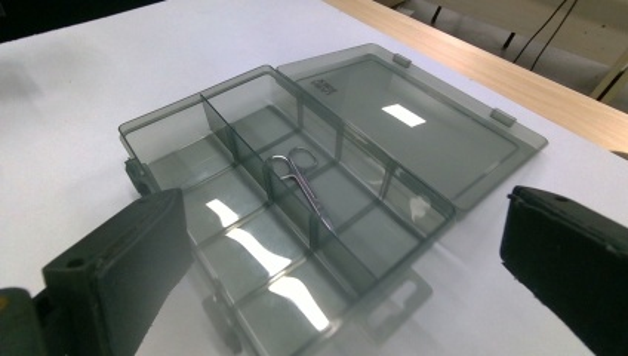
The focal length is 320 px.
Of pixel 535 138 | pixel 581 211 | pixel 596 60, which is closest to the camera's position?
pixel 581 211

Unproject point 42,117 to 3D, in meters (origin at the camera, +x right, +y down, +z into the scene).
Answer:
(-0.251, -0.055, 0.295)

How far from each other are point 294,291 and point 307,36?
0.996 ft

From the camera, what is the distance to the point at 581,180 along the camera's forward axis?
0.25 metres

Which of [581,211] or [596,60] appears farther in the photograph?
[596,60]

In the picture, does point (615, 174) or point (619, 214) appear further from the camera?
point (615, 174)

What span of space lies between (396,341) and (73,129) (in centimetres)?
31.1

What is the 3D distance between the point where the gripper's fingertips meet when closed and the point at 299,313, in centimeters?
10.4

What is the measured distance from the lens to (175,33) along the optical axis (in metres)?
0.39

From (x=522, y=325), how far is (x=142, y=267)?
0.20 m

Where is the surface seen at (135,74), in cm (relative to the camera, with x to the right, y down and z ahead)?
(-18.8, -10.8, 33.7)

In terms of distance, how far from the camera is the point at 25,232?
0.22 meters

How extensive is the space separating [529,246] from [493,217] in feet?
0.54

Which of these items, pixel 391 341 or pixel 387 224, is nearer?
pixel 391 341

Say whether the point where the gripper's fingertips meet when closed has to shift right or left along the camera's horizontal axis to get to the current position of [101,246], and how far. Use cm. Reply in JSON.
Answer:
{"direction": "left", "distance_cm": 4.8}

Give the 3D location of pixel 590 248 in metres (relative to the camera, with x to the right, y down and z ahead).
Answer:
(0.056, 0.014, 0.064)

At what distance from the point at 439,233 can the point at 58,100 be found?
36.1 cm

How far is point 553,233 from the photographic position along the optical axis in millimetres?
72

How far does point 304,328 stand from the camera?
0.593ft

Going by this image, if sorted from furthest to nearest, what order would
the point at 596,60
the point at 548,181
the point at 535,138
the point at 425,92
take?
the point at 596,60
the point at 425,92
the point at 535,138
the point at 548,181

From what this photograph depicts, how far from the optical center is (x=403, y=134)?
27.6 centimetres

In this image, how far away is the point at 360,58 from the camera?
0.35 metres

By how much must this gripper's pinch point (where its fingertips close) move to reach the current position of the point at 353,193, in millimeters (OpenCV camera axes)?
(20, 5, 126)

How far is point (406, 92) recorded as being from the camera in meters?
0.31

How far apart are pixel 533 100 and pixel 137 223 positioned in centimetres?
40.6

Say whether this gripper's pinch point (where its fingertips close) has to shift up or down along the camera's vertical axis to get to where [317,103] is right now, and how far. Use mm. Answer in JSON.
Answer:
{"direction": "up", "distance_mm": 66}

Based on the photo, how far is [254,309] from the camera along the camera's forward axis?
0.19 meters
